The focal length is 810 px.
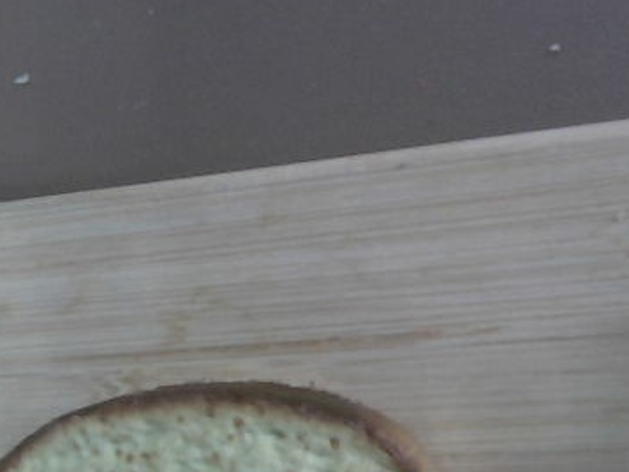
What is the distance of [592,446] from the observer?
158 millimetres

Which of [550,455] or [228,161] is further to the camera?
[228,161]

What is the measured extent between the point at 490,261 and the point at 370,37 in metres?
0.06

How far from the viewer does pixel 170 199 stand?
0.19m

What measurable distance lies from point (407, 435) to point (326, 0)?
102 millimetres

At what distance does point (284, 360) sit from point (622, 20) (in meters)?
0.10

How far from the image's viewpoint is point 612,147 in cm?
16.0

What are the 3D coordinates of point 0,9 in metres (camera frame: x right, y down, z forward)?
(-0.081, -0.059, 0.222)

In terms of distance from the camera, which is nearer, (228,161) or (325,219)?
(325,219)

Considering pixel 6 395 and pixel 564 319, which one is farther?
pixel 6 395

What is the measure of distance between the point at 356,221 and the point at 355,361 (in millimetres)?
30

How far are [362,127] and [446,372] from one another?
6.1 cm

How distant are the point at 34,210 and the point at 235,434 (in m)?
0.07

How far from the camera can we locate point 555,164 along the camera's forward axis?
16.3 centimetres

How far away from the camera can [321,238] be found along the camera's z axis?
177 millimetres

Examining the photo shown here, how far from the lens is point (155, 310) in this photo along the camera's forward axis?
7.39 inches

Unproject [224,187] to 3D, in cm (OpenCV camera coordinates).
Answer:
(-2.0, -1.1, 18.4)

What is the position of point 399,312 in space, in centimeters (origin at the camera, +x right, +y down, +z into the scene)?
(1.8, 1.6, 17.1)

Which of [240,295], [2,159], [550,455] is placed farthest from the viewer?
[2,159]

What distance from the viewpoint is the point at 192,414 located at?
170 millimetres

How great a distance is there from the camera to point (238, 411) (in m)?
0.17

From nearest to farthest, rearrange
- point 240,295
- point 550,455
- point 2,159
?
point 550,455, point 240,295, point 2,159

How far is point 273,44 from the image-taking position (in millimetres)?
198
